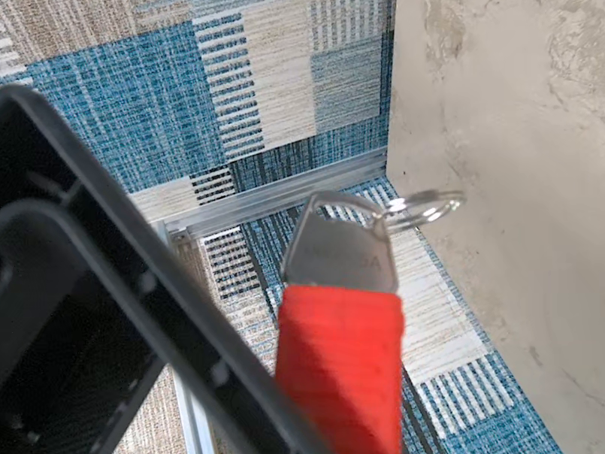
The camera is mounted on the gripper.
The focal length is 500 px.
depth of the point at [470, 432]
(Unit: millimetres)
~597mm

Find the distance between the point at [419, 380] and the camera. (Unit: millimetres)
~646mm

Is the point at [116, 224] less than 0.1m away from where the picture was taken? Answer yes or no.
Yes

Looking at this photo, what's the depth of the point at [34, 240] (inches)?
~2.9in

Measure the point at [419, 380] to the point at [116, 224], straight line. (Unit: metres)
~0.629m

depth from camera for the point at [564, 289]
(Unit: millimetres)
~452mm

